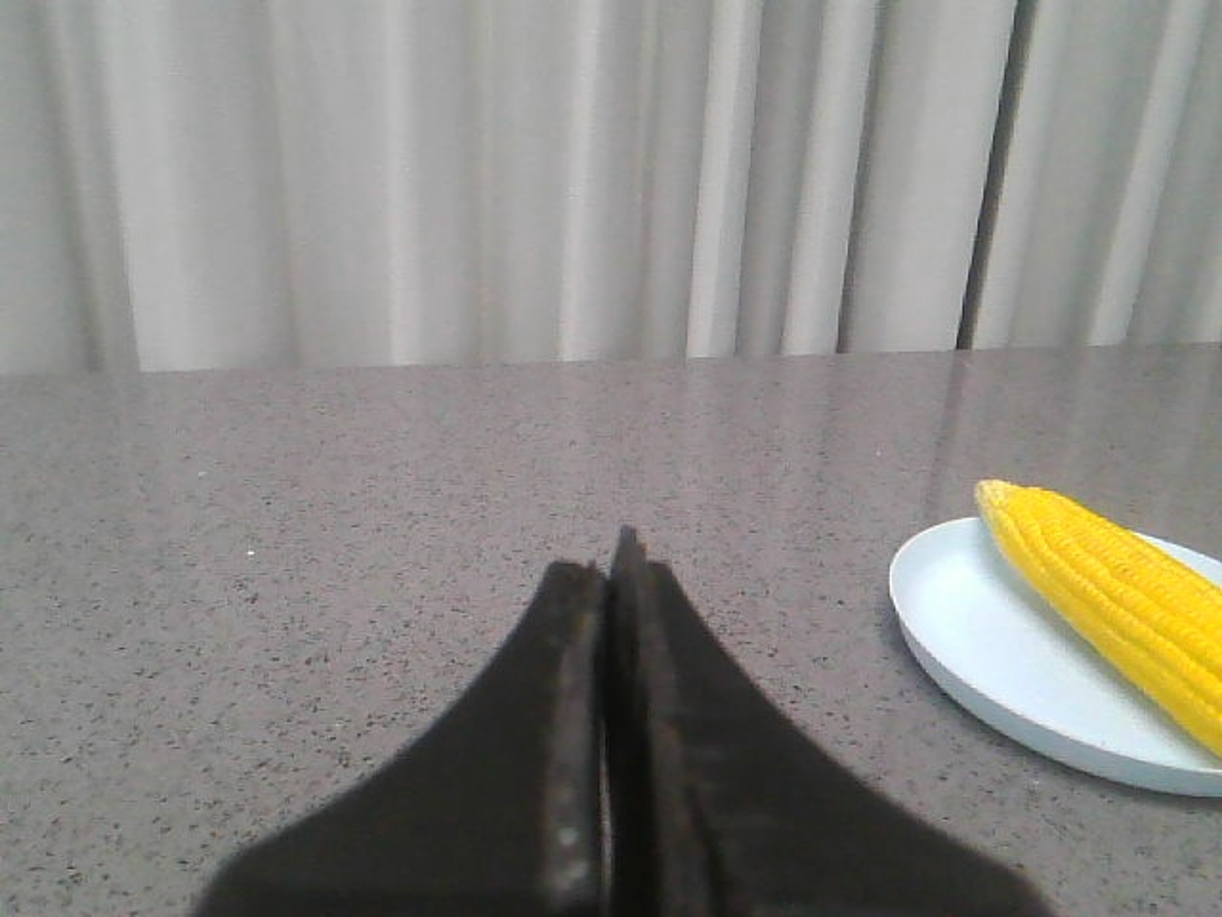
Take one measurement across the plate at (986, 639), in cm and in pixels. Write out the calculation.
Real size: about 14.4 cm
Opposite edges: (903, 546), (1147, 788)
Size in the image = sqrt((1147 - 903)^2 + (788 - 546)^2) = 344 px
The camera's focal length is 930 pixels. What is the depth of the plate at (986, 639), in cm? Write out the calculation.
Distance from the camera = focal length * real size / size in the image = 930 * 14.4 / 344 = 38.9 cm
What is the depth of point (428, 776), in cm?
7.0
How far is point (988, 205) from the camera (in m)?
0.806
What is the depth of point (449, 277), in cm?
73.3
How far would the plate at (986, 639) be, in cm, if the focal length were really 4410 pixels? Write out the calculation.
Distance from the camera = focal length * real size / size in the image = 4410 * 14.4 / 344 = 184.6 cm
